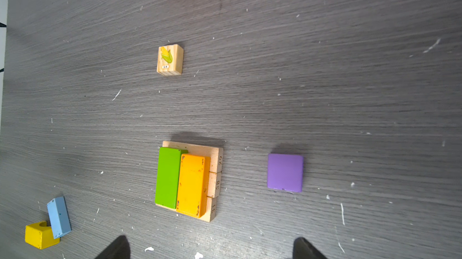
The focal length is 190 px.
In a left-right mirrored copy of the photo, which side of the purple cube at pixel (285,172) is the orange brick at pixel (191,186) on, right or left?
right
A robot computes the horizontal offset from the green brick at pixel (168,176) to the purple cube at pixel (285,172) in image pixels, with x increasing rightward. Is that offset positive or negative?
positive
